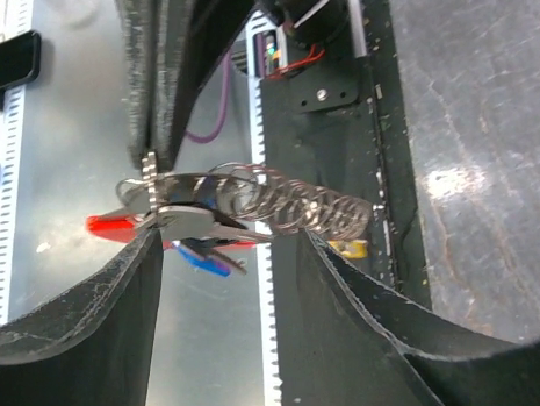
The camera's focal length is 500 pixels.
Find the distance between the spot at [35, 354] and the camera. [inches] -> About 2.5 inches.
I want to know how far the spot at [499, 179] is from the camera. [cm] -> About 44.4 centimetres.
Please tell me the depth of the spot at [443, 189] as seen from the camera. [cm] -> About 45.8 centimetres.
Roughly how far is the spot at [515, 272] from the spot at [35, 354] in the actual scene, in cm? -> About 43.1 centimetres.
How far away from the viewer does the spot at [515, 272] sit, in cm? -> About 42.6 centimetres.
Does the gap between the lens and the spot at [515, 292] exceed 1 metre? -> No.
